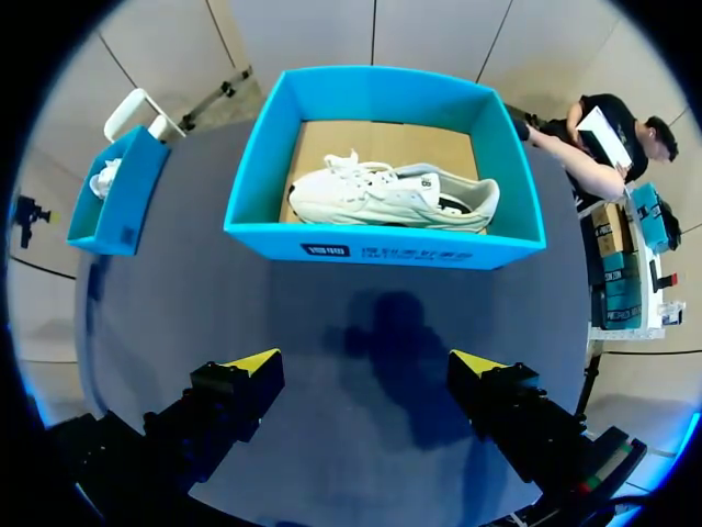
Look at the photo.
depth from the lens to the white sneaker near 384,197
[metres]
Somewhere near 0.257 m.
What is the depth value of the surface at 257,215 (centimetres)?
27.8 cm.
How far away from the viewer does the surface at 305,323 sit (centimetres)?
Roughly 33.3 cm from the viewpoint.
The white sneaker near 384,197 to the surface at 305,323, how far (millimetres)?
About 213 mm.
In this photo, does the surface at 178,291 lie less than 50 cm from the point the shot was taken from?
Yes.
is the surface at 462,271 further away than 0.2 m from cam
Yes.
